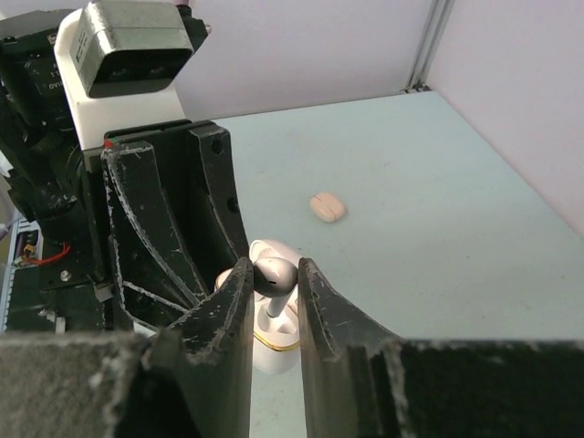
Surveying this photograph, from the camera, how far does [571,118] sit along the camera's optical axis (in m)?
0.63

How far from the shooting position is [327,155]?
74.1cm

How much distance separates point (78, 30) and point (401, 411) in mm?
187

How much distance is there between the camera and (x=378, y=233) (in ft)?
2.06

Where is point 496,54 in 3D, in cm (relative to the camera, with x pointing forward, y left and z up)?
(74.6, -38.4, 30.9)

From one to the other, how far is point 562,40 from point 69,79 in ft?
2.37

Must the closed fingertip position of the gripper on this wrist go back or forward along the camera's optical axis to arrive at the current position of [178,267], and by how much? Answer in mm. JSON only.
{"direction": "forward", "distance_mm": 38}

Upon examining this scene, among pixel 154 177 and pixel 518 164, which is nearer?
pixel 154 177

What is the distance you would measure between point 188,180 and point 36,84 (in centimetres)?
10.0

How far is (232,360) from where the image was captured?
0.211 ft

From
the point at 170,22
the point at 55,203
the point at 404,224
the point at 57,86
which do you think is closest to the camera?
the point at 170,22

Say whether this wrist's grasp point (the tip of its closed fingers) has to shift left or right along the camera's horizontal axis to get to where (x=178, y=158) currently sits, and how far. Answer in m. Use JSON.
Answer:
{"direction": "left", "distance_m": 0.054}

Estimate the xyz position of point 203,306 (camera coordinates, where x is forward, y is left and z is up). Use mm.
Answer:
(97, 22, -22)

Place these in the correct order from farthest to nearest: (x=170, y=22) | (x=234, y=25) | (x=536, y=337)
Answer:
(x=234, y=25)
(x=536, y=337)
(x=170, y=22)

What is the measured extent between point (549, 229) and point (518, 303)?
0.18m

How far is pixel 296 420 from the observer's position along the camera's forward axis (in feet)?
1.44

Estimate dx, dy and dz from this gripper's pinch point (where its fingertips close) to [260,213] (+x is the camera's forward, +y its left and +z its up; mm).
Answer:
(486, 45, 28)

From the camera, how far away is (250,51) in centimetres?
79.4

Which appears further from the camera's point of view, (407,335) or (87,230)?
(87,230)

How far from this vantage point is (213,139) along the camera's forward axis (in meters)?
0.20

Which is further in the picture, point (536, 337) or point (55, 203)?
point (536, 337)

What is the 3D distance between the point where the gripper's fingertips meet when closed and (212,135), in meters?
0.09

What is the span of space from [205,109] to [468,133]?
0.56 m

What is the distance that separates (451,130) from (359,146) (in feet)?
0.69

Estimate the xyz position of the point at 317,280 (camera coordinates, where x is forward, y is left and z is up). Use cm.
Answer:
(11.6, -0.7, -1.8)

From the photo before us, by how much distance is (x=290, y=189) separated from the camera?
676 mm

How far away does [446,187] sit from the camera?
2.321ft
